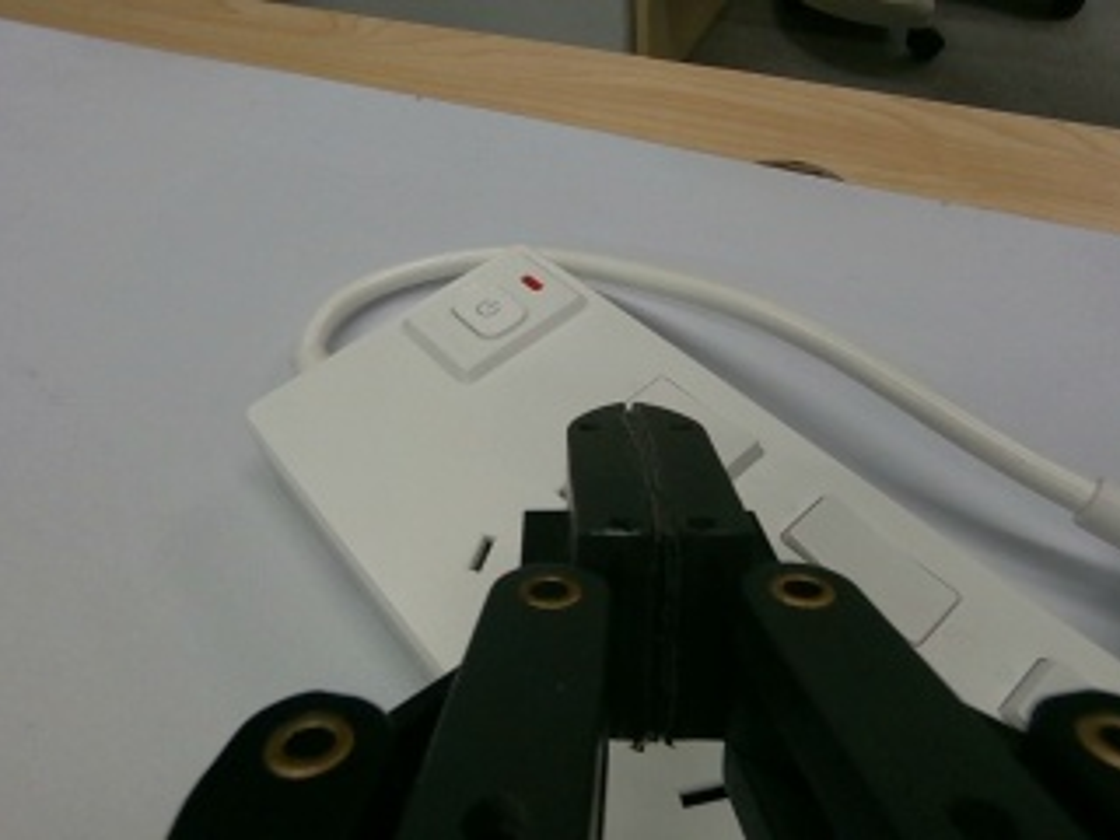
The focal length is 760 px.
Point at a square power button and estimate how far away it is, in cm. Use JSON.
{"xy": [512, 299], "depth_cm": 18.7}
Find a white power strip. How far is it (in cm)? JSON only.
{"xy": [414, 432], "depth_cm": 16.8}
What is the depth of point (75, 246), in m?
0.268
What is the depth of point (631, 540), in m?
0.079
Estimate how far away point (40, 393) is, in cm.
22.2
